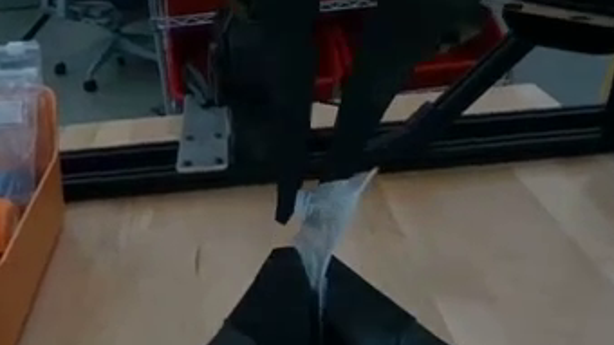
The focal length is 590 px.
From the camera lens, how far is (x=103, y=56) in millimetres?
3076

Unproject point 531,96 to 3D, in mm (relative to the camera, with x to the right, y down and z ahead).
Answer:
(265, -91, 724)

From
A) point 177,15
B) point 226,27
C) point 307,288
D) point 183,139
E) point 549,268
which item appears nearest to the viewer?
point 307,288

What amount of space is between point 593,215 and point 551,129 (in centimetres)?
13.7

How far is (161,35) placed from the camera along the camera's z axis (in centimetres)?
183.9

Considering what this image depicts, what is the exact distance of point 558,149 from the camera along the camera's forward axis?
60.5 centimetres

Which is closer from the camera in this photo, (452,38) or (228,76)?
(452,38)

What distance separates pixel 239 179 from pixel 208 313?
17.8cm

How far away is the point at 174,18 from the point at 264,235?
144.6 centimetres

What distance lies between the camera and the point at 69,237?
1.656 feet

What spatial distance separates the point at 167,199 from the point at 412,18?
0.43 meters

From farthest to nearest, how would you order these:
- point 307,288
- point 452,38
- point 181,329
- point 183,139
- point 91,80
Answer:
1. point 91,80
2. point 183,139
3. point 181,329
4. point 452,38
5. point 307,288

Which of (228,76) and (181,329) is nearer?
(181,329)

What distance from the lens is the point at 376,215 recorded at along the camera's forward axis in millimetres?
525

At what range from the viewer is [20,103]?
1.569 feet

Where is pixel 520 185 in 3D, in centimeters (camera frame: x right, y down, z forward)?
(19.8, 1.2, 56.5)

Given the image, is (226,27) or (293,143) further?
(226,27)

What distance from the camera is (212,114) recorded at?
0.66m

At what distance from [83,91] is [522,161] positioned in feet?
8.69

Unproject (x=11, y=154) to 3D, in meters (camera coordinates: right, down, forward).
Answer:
(-0.252, -0.016, 0.476)

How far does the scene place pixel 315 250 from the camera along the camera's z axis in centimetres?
10.5

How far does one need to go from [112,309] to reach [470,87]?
0.38 metres

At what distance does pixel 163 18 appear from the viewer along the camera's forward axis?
5.858 ft
